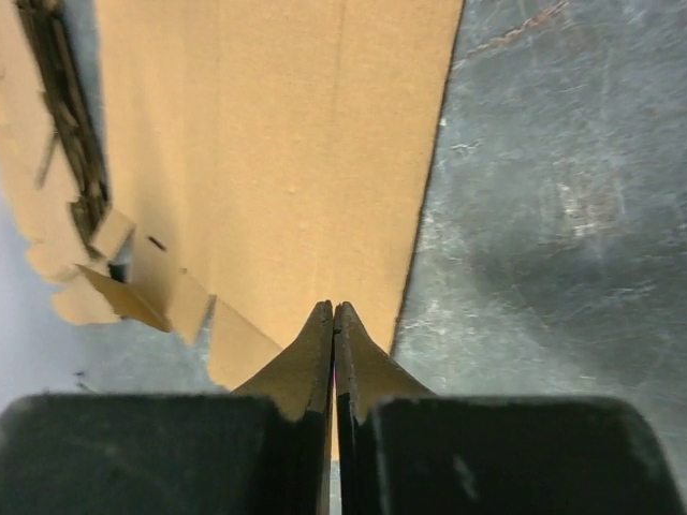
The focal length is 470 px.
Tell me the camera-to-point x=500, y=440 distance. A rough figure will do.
About 3 cm
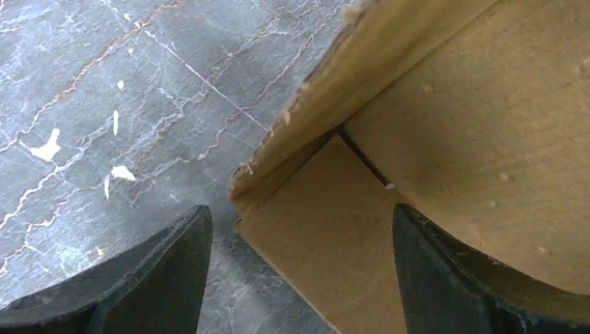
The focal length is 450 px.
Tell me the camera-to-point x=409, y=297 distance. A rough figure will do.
About 12 cm
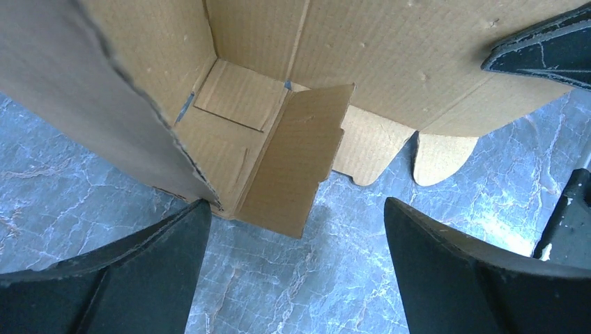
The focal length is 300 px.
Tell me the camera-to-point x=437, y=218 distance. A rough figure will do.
About 21 cm
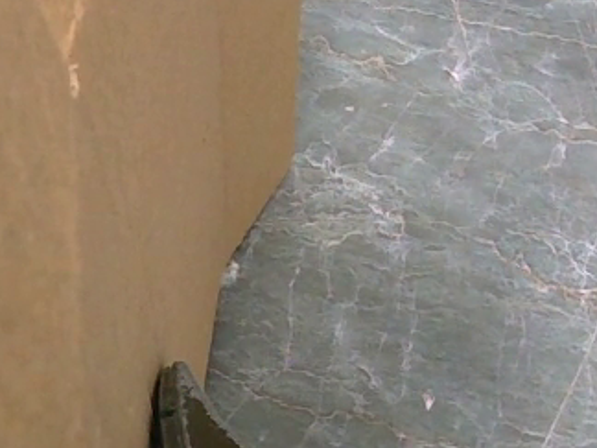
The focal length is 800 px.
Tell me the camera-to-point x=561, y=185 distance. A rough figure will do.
About 27 cm
